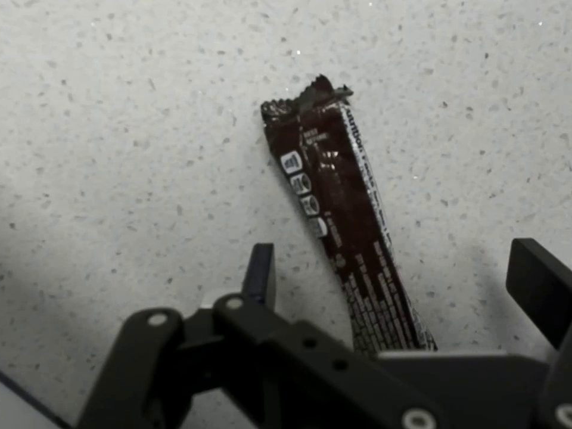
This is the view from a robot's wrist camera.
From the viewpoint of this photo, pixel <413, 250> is 18.6 centimetres away.
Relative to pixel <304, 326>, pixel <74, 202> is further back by 9.6 centimetres.
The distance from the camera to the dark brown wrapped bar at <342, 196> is 16.0 centimetres.
